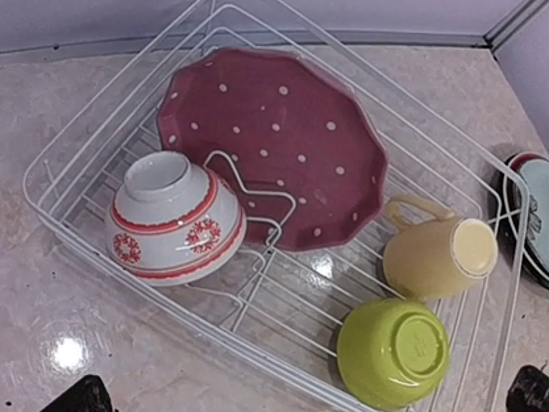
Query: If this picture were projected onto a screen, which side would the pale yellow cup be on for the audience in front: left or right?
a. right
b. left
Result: a.
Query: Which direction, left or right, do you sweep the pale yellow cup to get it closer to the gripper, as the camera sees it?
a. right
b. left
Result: b.
